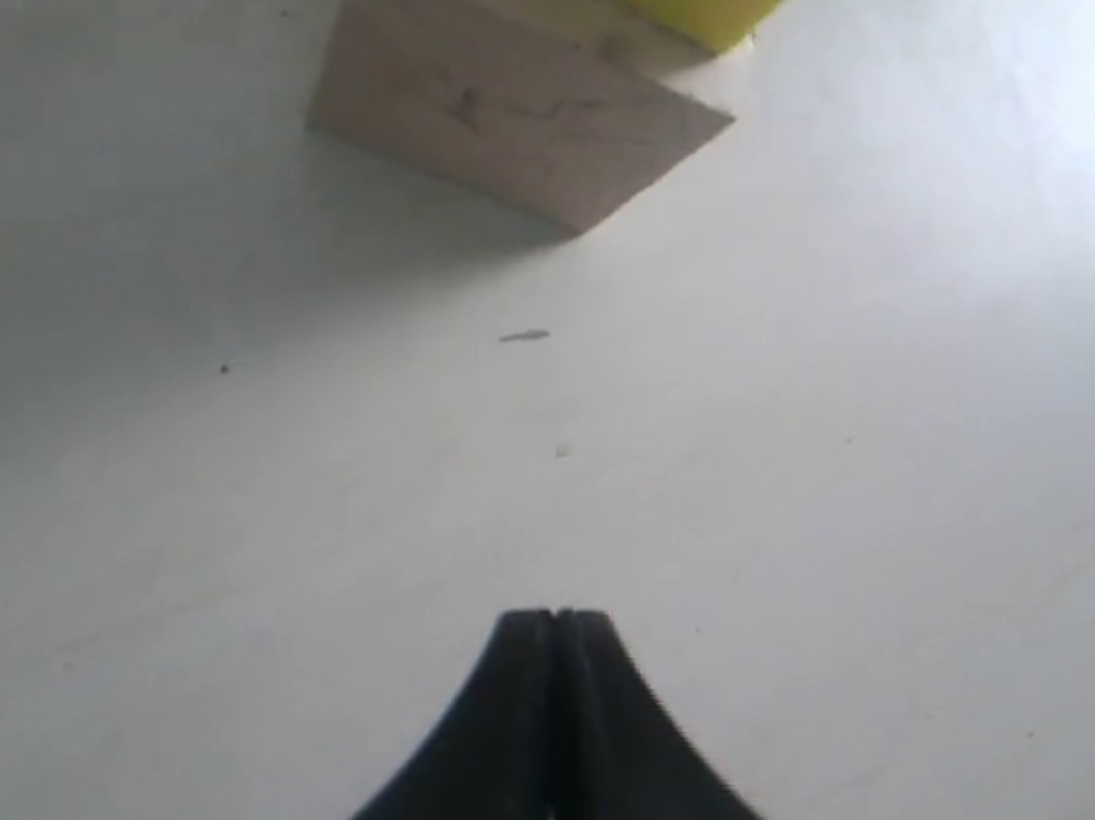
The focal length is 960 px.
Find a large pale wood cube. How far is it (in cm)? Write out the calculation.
Position in the image: (553, 106)
Edges: (334, 34), (699, 147)
Apparent span = √((699 - 334)² + (147 - 34)²) = 382 px
Physical span ≈ 8.0 cm
Depth = focal length · physical span / apparent span = 960 · 8.0 / 382 = 20.1 cm
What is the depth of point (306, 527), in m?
0.234
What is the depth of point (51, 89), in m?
0.227
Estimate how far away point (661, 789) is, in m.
0.078
